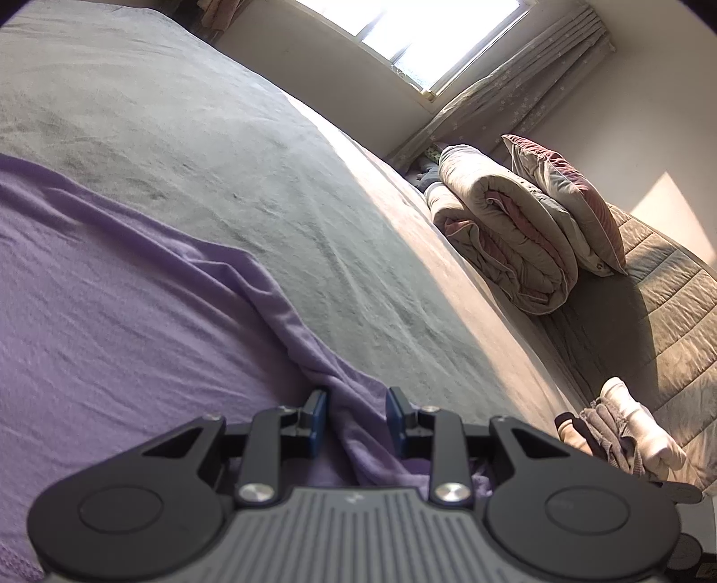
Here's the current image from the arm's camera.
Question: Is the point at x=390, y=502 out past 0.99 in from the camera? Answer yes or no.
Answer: Yes.

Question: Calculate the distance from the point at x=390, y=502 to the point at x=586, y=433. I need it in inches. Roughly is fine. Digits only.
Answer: 19

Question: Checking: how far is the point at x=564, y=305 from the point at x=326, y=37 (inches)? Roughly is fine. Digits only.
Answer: 81

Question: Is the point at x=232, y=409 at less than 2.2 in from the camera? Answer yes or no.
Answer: No.

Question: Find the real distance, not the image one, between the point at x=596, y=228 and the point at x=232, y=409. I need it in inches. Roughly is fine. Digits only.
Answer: 42

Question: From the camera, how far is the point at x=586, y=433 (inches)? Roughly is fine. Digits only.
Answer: 15

